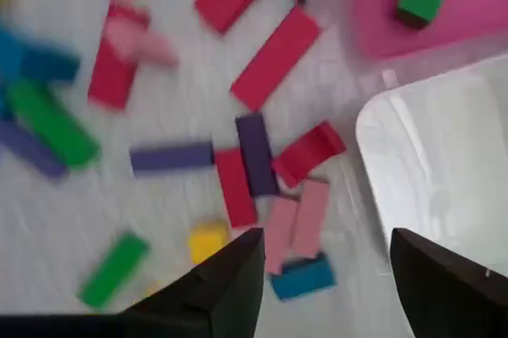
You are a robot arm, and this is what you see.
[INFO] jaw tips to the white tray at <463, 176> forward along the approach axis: 19.2 centimetres
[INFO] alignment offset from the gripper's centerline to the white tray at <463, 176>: 14.0 centimetres to the right / 4.3 centimetres down
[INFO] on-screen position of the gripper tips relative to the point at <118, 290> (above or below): above
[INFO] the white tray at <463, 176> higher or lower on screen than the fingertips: higher
